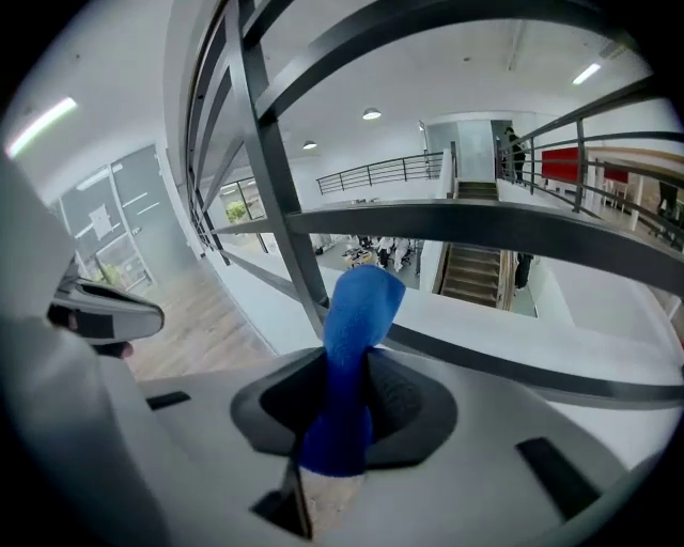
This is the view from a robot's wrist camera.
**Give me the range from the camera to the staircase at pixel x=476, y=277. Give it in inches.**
118.3 in

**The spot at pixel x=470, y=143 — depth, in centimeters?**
427.3 cm

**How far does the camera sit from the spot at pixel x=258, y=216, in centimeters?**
631.9 cm

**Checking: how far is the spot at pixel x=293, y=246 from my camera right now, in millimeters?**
262 mm

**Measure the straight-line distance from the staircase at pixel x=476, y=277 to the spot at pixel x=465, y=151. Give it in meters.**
5.295 m

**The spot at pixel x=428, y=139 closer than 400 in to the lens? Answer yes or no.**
yes

